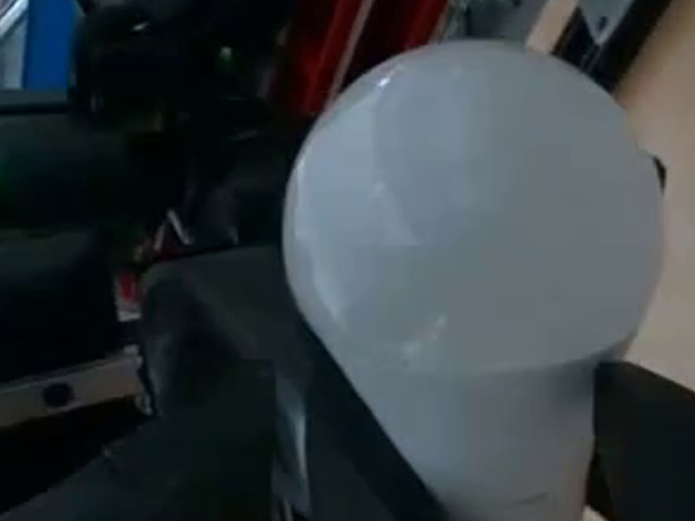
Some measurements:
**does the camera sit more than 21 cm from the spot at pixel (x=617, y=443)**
no

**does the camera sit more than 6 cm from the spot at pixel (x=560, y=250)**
yes

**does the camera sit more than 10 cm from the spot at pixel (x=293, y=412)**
yes

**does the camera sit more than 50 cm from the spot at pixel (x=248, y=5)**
no

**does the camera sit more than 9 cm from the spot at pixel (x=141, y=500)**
no

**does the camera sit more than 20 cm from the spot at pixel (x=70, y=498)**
no

